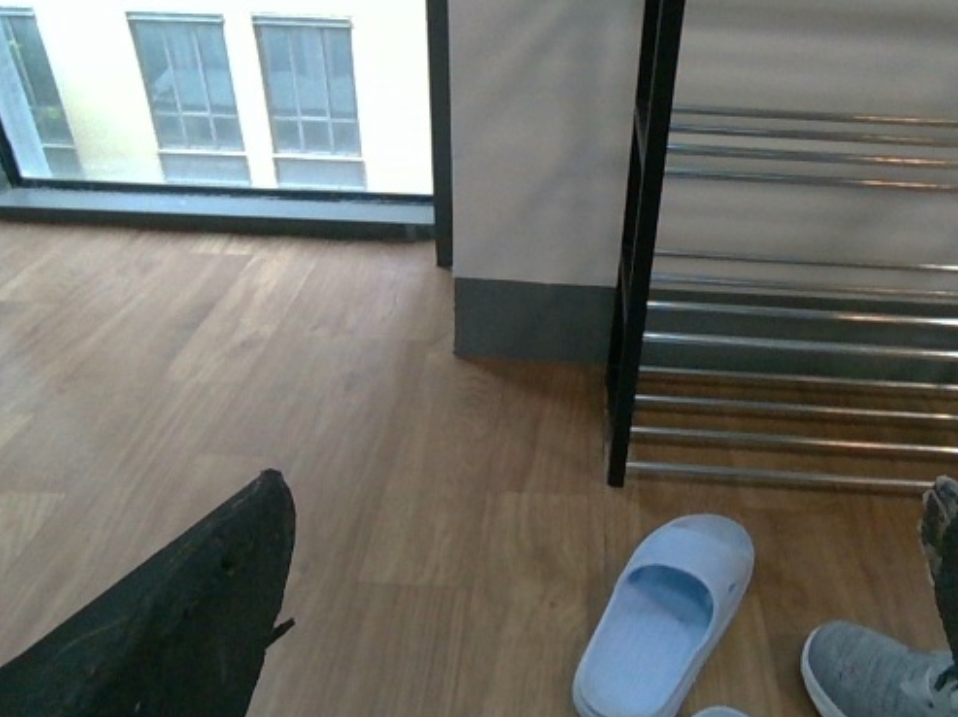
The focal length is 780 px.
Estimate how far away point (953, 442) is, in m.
0.854
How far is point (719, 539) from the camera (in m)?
0.691
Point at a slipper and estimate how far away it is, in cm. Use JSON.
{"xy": [684, 578], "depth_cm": 66.6}
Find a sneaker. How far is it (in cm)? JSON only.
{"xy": [889, 698], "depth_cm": 57.1}
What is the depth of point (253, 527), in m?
0.086
